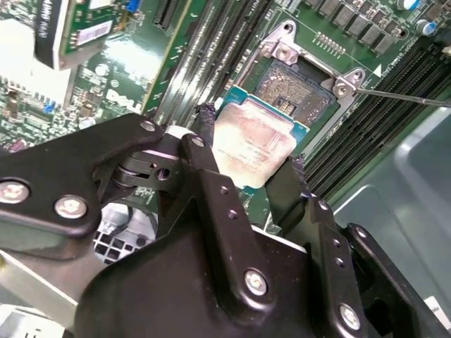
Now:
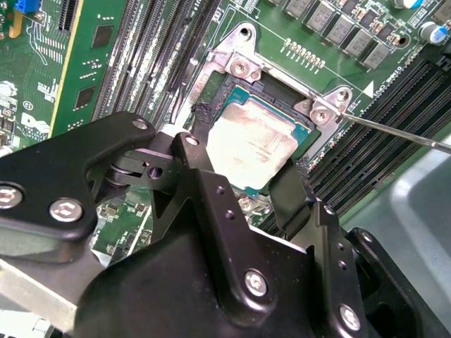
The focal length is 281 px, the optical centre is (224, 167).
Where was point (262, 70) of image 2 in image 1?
[299, 55]
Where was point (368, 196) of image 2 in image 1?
[375, 160]
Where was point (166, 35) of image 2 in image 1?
[231, 29]
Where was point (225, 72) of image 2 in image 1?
[271, 57]
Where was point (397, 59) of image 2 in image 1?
[399, 47]
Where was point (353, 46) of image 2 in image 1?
[367, 37]
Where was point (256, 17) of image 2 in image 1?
[296, 16]
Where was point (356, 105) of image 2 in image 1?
[367, 83]
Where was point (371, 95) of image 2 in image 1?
[379, 75]
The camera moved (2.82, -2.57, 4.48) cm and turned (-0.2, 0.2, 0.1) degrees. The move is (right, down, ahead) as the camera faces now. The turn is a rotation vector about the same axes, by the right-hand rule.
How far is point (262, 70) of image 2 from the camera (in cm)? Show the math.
In image 1: (299, 55)
Lens distortion: small
Corrected for the turn = (299, 55) rotated by (0.2, -0.2, -0.1) degrees = (298, 54)
Parallax in x = 298 - 262 = 36 px
Pixels from centre = 298 - 224 = 74 px
Depth = (focal length · move right - pixels from centre · move ahead) / parallax = (281 · 2.82 - 74 · 4.48) / 36 = (792.42 - 331.52) / 36 = 460.9 / 36 = 12.8 cm
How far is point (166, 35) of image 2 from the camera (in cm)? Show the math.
In image 1: (231, 29)
Lens distortion: small
Corrected for the turn = (231, 29) rotated by (0.2, -0.2, -0.1) degrees = (230, 28)
Parallax in x = 230 - 166 = 64 px
Pixels from centre = 230 - 224 = 6 px
Depth = (focal length · move right - pixels from centre · move ahead) / parallax = (281 · 2.82 - 6 · 4.48) / 64 = (792.42 - 26.88) / 64 = 765.54 / 64 = 12.0 cm
